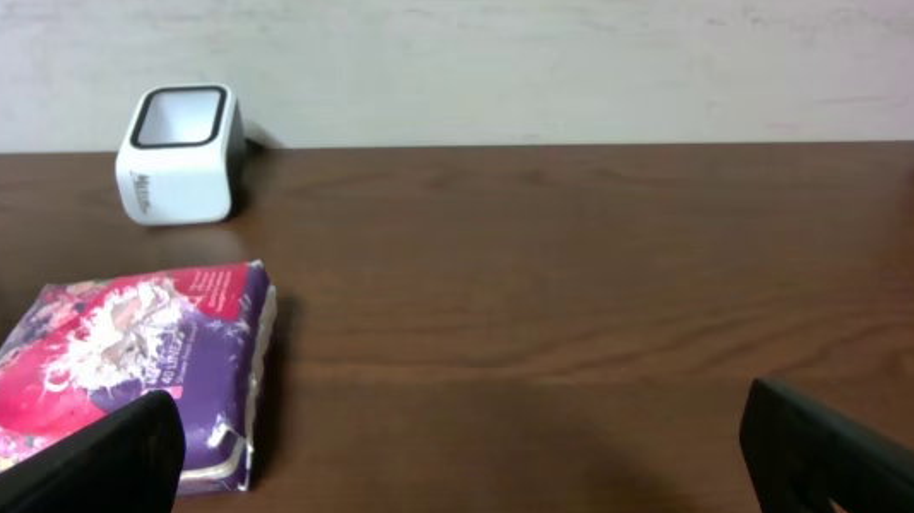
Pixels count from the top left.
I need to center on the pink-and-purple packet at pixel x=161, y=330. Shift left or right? Left
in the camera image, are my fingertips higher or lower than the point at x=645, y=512 Higher
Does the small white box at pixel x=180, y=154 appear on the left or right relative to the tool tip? Left
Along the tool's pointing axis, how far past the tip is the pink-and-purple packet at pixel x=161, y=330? Approximately 15.1 cm
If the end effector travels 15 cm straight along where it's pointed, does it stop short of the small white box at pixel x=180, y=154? Yes
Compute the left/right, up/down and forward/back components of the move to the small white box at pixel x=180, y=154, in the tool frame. Left by 22.2 cm; down by 5.5 cm; forward by 36.1 cm
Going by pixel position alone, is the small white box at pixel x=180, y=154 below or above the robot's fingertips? Above
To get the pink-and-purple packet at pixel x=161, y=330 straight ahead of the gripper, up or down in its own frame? Down
